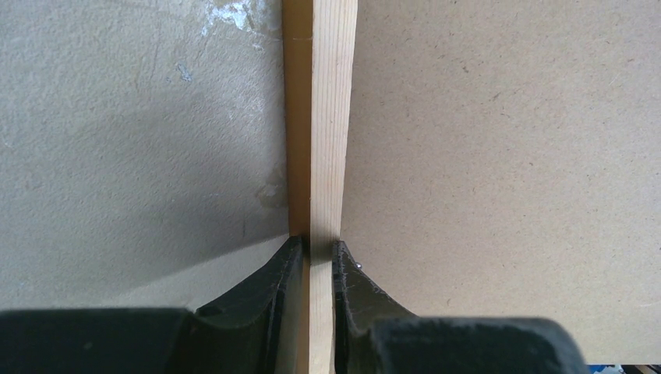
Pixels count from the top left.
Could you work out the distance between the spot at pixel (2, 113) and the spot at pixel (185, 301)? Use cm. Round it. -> 9 cm
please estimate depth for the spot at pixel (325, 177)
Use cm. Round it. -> 13 cm
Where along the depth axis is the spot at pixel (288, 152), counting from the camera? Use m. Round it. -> 0.13 m
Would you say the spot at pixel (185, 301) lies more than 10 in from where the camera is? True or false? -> false
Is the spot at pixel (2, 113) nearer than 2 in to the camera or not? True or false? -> false
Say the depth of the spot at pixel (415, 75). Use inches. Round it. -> 6 in
